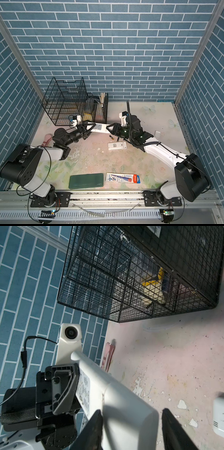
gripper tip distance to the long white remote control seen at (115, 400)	21 millimeters
